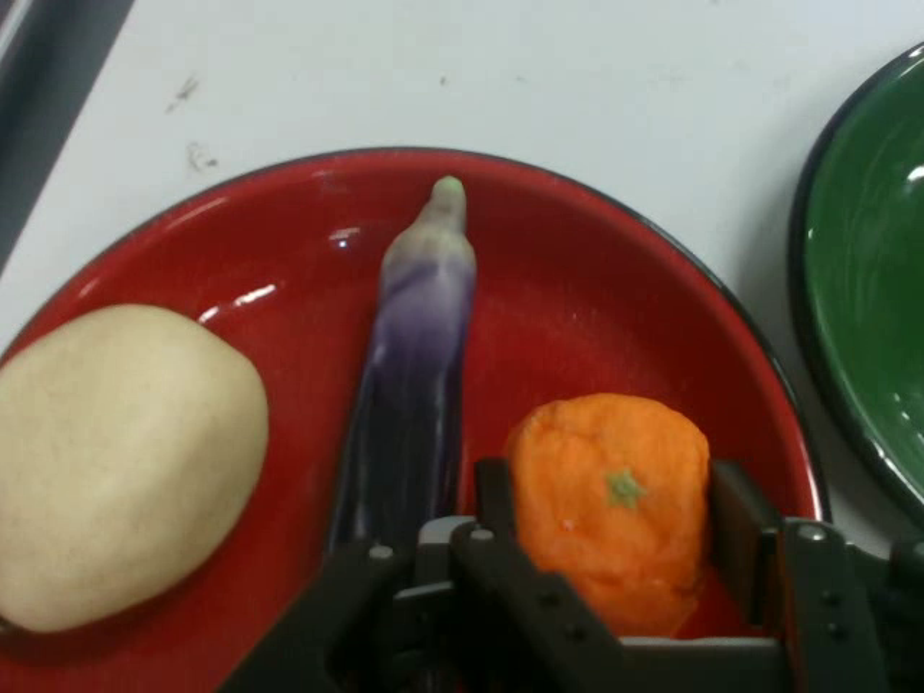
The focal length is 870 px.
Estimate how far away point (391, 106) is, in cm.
33.7
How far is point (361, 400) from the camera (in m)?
0.24
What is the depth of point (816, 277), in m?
0.25
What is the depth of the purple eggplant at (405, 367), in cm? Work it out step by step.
True span ≈ 2.7 cm
Edges: (365, 361), (460, 377)
Apparent span = √((460 − 365)² + (377 − 361)²) = 96 px
Depth = focal length × true span / apparent span = 870 × 2.7 / 96 = 24.5 cm
